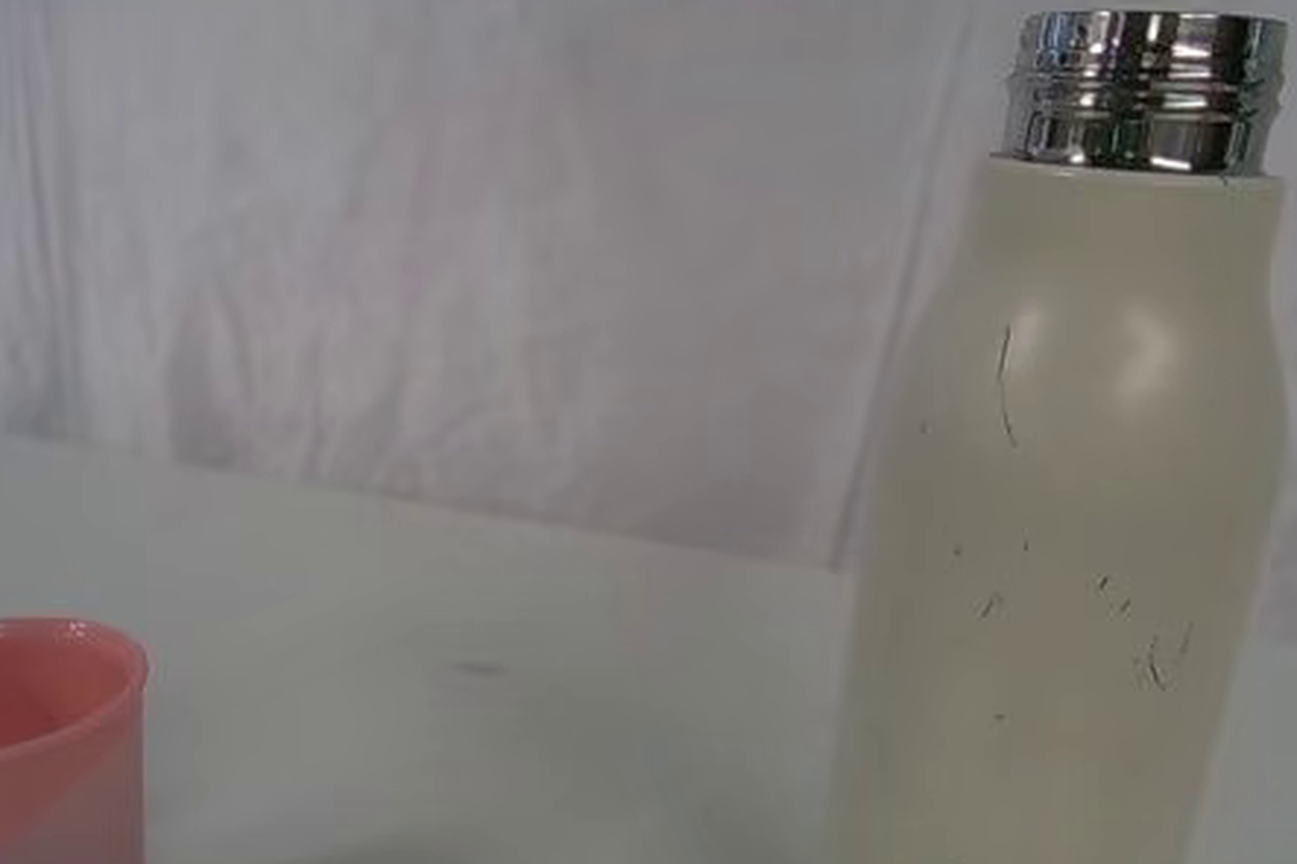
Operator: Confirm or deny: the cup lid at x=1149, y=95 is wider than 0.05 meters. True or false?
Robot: False.
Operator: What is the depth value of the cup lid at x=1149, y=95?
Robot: 16.6 centimeters.
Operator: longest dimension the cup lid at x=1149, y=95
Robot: 3.8 centimeters.
